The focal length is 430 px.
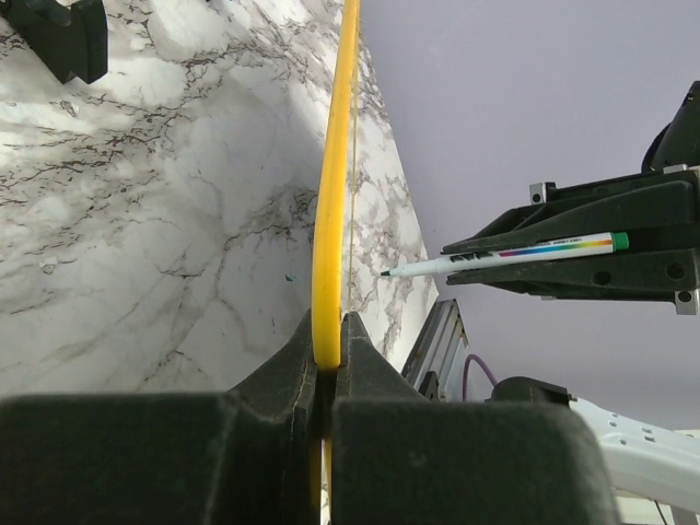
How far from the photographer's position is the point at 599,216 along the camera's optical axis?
22.6 centimetres

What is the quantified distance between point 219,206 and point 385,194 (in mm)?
312

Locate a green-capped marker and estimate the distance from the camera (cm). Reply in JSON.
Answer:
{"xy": [503, 253], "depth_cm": 24.0}

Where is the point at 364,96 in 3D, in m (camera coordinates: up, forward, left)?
(0.216, 0.539, -0.015)

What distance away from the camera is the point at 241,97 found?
0.955 ft

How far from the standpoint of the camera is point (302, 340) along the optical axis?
110 millimetres

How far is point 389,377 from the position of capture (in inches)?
3.39

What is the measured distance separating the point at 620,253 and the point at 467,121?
1.450 feet

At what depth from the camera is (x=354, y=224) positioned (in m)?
0.43

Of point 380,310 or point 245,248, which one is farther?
point 380,310

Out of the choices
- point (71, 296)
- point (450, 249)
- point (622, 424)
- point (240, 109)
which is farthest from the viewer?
point (622, 424)

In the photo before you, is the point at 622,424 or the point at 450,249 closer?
the point at 450,249

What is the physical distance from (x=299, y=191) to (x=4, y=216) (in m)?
0.21

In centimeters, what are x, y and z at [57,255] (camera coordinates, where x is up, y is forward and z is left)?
(0.5, 16.1, 11.2)

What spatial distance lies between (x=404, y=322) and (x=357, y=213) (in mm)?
146

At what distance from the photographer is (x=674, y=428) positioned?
0.67 metres

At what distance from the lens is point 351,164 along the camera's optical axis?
45.0cm

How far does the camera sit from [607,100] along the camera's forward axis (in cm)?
55.4
